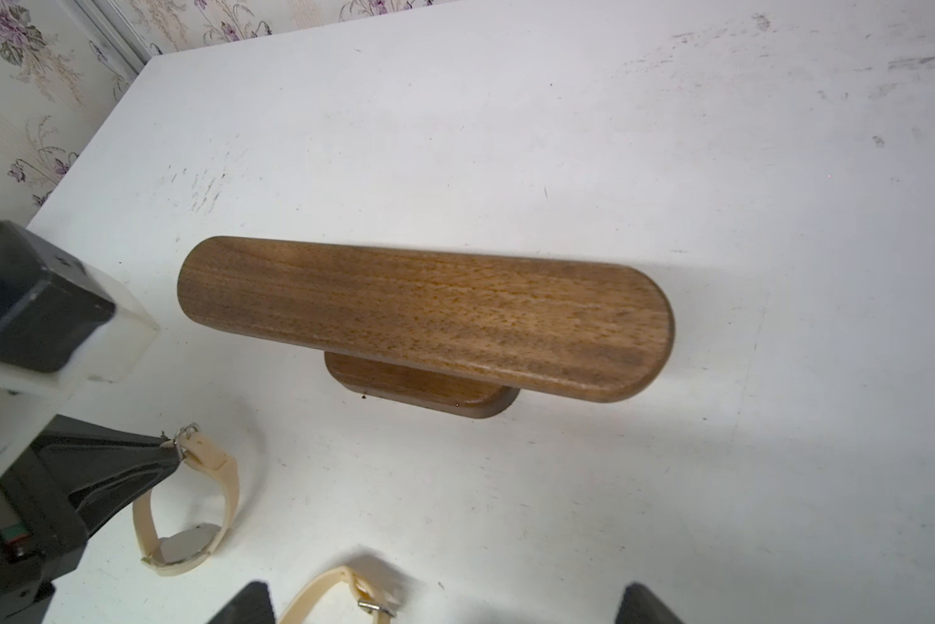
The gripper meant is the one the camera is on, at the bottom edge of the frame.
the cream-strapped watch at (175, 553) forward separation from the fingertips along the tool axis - 0.113 m.
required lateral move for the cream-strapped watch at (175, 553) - Left.
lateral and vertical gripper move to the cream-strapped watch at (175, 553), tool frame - Left by 0.155 m / down by 0.115 m.
